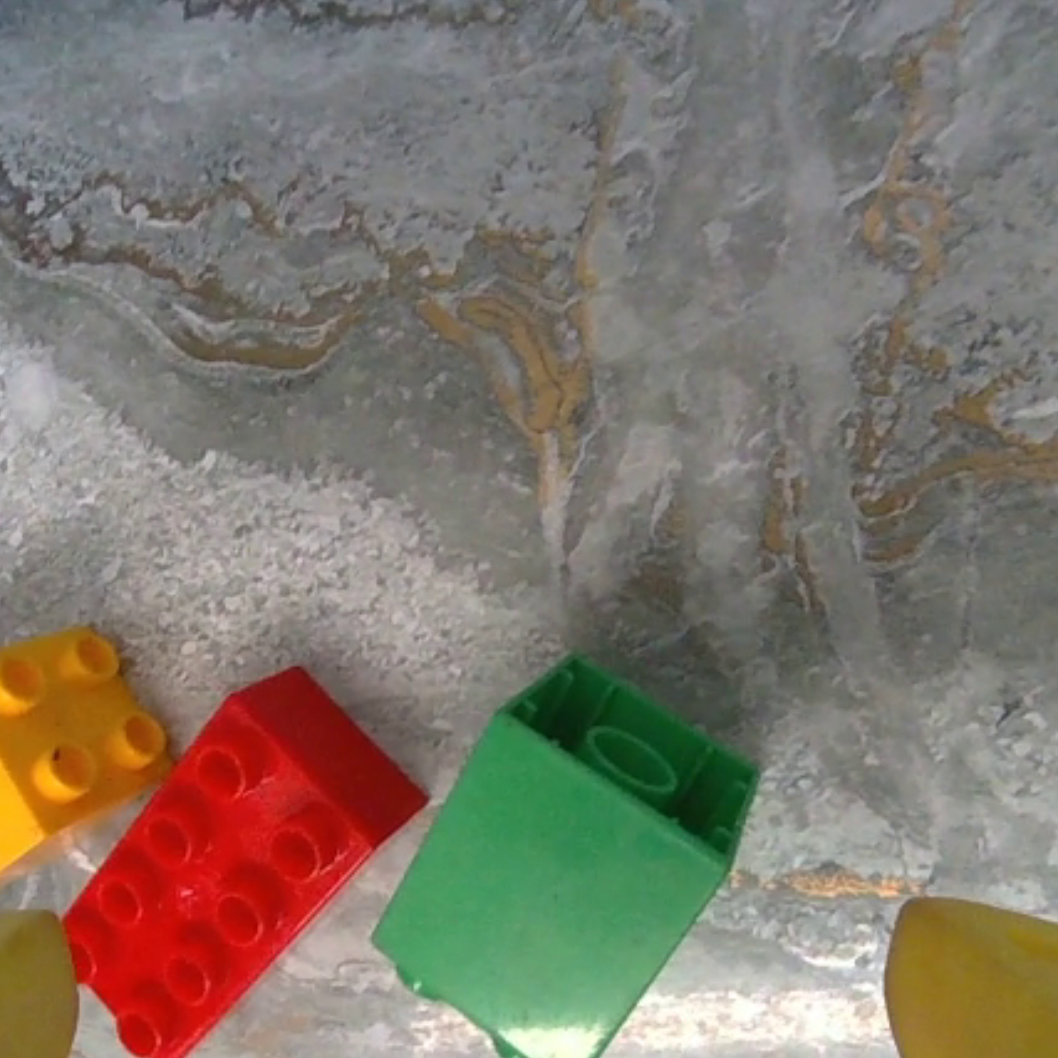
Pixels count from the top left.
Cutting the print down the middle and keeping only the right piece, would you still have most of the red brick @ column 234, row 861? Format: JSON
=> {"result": "no"}
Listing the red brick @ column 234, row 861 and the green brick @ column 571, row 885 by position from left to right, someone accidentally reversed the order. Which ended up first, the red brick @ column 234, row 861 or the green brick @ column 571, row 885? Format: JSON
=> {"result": "the green brick"}
